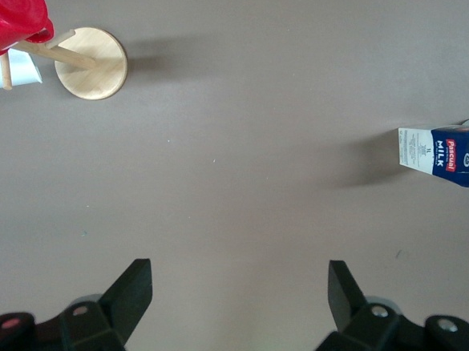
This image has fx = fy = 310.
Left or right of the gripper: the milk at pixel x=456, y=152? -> right
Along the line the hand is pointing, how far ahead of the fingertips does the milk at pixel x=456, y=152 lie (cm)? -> 26.5
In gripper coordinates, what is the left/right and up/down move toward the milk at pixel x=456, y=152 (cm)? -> right by 28.1, then up by 5.2
